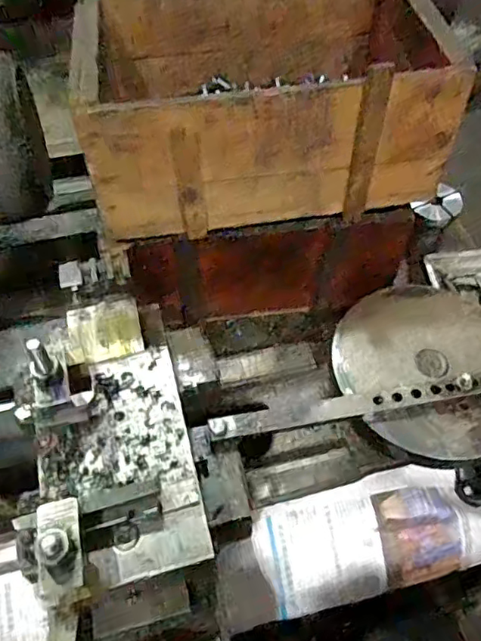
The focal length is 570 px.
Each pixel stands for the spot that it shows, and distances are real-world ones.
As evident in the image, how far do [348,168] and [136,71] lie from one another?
0.303m

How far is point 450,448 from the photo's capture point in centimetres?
49.1

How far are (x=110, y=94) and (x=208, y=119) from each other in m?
0.259

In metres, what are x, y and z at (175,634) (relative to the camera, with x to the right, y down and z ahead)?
(-0.046, 0.222, 0.404)

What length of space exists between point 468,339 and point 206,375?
259 mm

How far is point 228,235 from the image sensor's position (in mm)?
638

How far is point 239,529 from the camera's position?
460 mm

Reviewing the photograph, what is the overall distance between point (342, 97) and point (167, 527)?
37.8 centimetres

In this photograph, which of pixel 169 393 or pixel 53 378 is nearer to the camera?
pixel 53 378

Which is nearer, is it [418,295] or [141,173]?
[141,173]

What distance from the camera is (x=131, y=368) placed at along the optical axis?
471 mm

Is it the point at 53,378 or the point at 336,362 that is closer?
the point at 53,378

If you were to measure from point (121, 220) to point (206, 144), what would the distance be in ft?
0.368

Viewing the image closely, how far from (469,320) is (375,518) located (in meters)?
0.221

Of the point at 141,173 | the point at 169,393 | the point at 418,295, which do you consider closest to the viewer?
the point at 169,393

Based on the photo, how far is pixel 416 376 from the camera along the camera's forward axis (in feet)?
1.738

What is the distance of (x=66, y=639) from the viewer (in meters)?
0.373

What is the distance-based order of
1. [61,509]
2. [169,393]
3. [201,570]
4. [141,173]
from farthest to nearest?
[141,173] → [169,393] → [201,570] → [61,509]

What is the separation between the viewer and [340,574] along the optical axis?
0.553 meters

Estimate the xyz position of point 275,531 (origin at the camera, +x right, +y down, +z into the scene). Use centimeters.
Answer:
(3.4, 20.5, 55.4)

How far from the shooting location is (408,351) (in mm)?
551

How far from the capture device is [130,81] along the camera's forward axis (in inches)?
27.03

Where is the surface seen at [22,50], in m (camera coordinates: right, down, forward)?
(-0.430, -0.533, 1.114)
